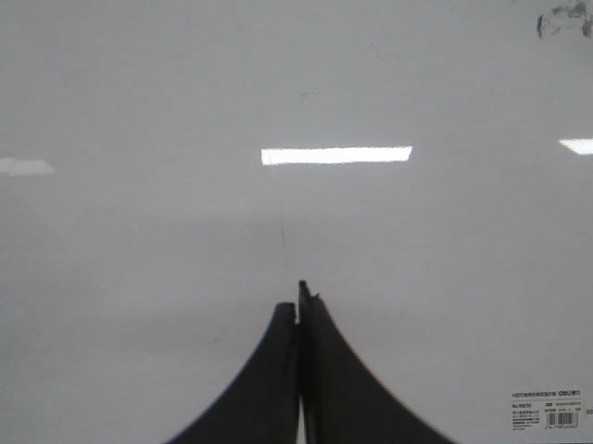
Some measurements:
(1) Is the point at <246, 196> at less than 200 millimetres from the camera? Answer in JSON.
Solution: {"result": false}
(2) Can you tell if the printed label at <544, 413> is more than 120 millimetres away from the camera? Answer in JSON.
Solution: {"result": true}
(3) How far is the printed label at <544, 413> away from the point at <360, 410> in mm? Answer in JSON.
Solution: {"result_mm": 285}
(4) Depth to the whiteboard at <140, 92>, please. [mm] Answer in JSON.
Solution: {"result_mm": 308}
